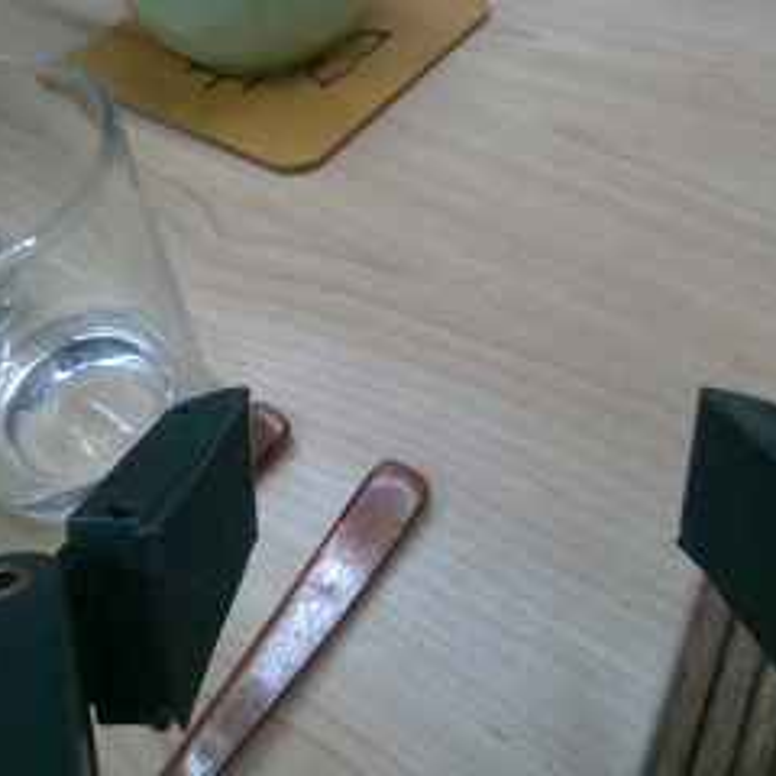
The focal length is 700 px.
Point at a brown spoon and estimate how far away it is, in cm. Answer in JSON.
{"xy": [389, 499], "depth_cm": 16.7}
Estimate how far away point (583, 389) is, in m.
0.191
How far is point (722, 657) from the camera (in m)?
0.146
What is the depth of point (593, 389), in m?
0.191
